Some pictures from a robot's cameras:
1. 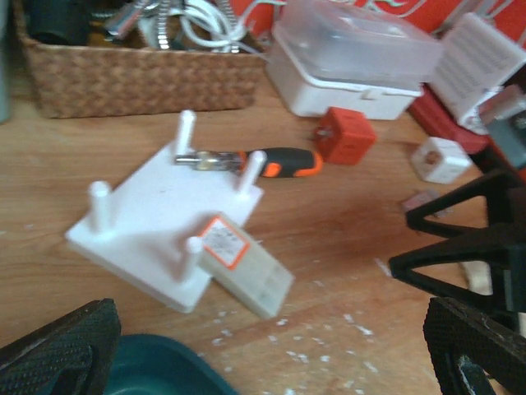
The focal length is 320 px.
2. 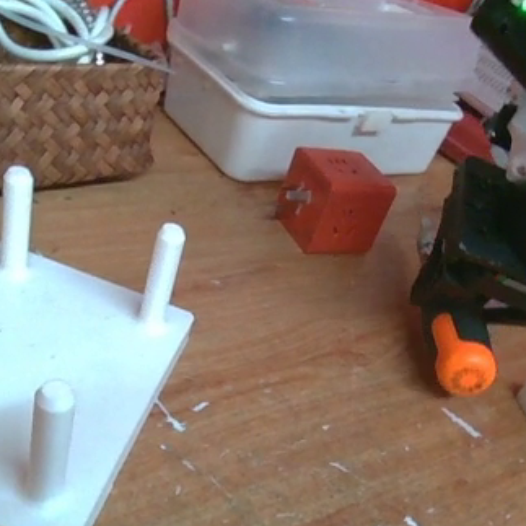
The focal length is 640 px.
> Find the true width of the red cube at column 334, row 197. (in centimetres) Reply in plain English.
roughly 8.2 cm
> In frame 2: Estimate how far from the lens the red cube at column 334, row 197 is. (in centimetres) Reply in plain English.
44.3 cm from the camera.
